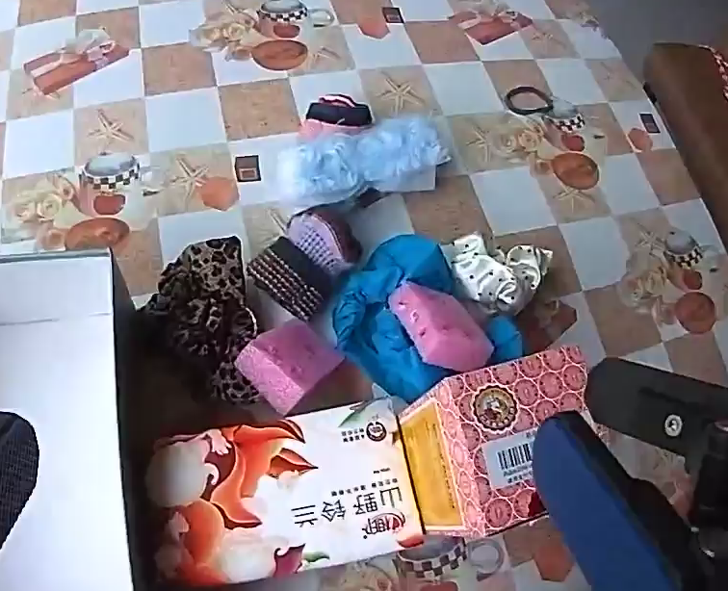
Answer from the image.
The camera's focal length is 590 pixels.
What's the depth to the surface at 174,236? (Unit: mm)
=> 406 mm
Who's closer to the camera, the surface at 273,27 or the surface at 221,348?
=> the surface at 221,348
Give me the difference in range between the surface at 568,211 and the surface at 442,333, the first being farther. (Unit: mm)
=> 160 mm
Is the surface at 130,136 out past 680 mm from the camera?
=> no
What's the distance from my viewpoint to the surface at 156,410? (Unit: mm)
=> 362 mm
